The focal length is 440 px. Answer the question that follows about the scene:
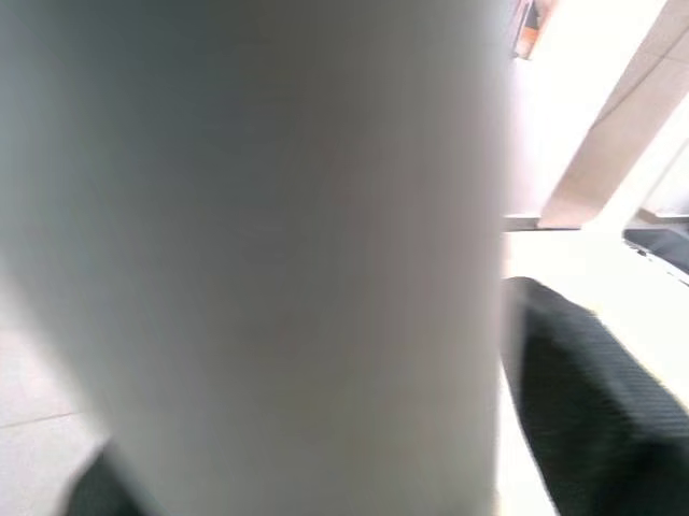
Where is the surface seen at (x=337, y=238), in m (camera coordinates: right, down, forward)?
(-0.001, -0.002, 0.052)

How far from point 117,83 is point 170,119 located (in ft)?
0.037

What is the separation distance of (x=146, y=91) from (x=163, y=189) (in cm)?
1.9

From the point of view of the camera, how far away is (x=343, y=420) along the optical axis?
0.061 meters

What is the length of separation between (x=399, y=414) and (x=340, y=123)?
42 millimetres

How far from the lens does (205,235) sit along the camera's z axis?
0.096 metres

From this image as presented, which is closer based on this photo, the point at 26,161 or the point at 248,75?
the point at 248,75

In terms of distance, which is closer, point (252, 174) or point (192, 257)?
point (252, 174)

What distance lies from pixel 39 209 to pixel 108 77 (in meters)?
0.030

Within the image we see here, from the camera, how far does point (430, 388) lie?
2.47 inches

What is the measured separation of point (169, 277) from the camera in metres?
0.099

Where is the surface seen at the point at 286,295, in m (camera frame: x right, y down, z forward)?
(-0.007, 0.006, 0.055)

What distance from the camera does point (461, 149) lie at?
0.043 meters

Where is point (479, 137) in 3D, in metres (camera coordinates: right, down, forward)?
(0.014, -0.011, 0.043)

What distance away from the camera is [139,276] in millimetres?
86

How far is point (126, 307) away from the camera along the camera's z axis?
5.3cm

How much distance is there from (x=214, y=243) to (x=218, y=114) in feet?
0.090

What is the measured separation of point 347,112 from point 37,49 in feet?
0.167

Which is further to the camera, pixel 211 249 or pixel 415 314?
pixel 211 249

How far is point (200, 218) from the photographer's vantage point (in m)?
0.095

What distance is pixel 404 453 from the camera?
0.066 m
